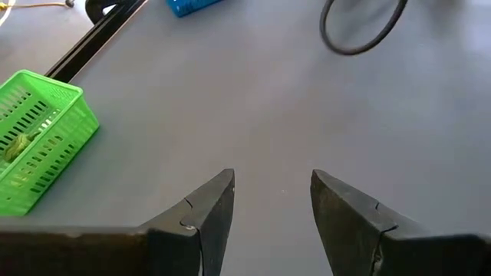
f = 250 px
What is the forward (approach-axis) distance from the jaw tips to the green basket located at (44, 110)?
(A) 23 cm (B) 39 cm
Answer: A
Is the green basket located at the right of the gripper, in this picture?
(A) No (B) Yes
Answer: A
